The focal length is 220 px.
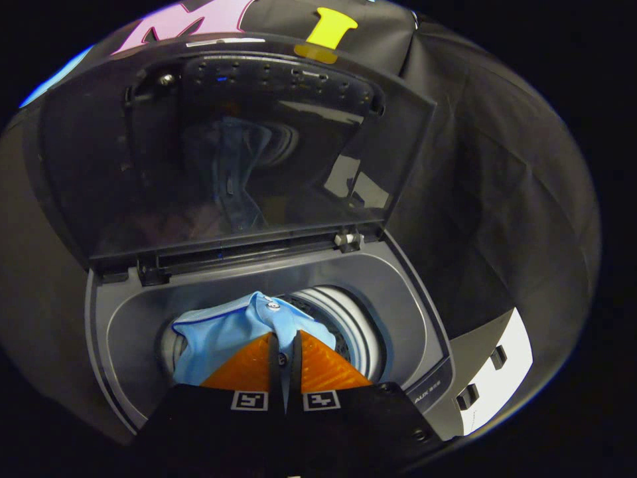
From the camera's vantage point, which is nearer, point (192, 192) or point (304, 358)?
point (304, 358)

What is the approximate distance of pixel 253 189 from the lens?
0.529 feet

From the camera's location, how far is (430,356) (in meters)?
0.18

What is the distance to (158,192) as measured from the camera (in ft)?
0.40

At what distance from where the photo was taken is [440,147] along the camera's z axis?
1.889 ft

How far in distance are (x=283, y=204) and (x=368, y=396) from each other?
171 millimetres

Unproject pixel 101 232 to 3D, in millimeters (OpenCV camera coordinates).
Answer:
(-177, -10, 112)

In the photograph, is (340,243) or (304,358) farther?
(340,243)

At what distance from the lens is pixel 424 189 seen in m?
0.68

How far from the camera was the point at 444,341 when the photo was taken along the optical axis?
0.611 feet

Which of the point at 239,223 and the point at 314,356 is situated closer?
the point at 314,356

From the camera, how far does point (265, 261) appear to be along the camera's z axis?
0.644 feet

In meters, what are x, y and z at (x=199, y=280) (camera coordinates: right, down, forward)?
(-0.100, 0.040, 0.162)

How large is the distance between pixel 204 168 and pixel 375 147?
0.476 feet

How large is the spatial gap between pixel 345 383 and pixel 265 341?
0.06 meters

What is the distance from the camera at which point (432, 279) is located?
0.72m

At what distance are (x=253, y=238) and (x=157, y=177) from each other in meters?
0.11

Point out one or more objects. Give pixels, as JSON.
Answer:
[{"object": "raised lid", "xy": [231, 153]}, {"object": "light blue garment", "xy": [231, 328]}, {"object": "drum", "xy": [347, 322]}, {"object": "top-loading washing machine", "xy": [138, 332]}]
